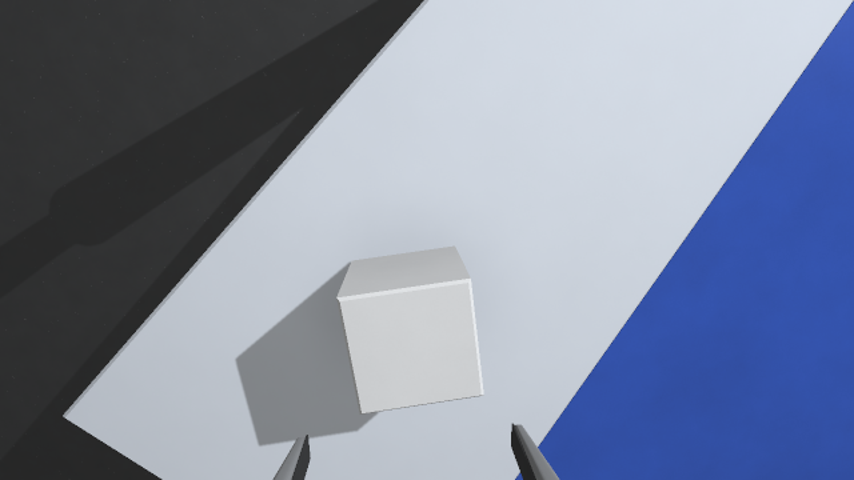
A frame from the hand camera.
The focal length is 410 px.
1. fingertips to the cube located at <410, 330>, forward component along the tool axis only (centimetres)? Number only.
5.3
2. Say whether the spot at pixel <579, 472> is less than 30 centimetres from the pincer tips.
Yes
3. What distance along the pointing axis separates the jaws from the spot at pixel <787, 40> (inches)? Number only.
4.1
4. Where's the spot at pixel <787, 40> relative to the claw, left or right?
right
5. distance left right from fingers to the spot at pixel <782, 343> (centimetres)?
22.1 to the right
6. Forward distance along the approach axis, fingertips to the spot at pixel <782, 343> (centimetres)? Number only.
10.8
